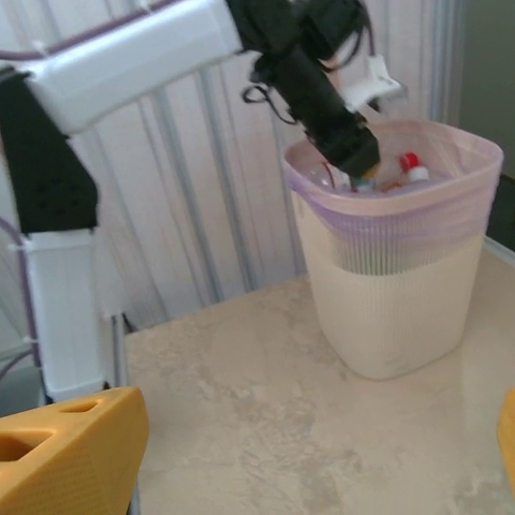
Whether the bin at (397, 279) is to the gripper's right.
Yes.
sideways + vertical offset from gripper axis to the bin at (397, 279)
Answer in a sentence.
The sideways and vertical offset from the gripper's axis to the bin at (397, 279) is 8.7 centimetres right and 17.7 centimetres down.
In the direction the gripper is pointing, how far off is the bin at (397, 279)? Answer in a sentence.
Only counting the approach direction, the bin at (397, 279) is forward of the fingertip plane by 36.4 centimetres.
